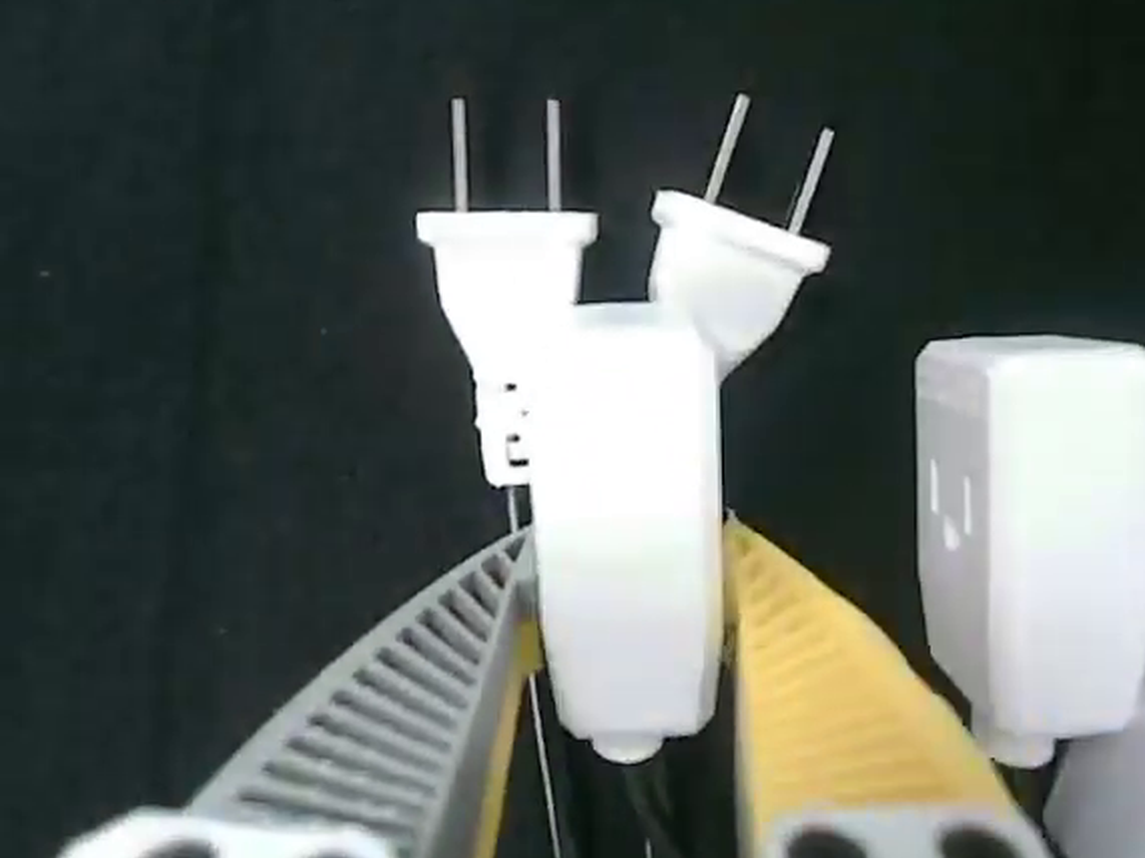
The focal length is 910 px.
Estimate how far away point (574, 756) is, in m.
0.139
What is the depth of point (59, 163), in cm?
12.8
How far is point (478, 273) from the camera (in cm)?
11.5
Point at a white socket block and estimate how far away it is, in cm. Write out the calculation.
Pixel: (626, 486)
Edge pixels: (535, 535), (721, 530)
Size in the image = sqrt((721 - 535)**2 + (535 - 530)**2) = 186 px
Physical size ~ 2.1 cm
Distance = focal length * physical size / size in the image = 910 * 2.1 / 186 = 10.3 cm
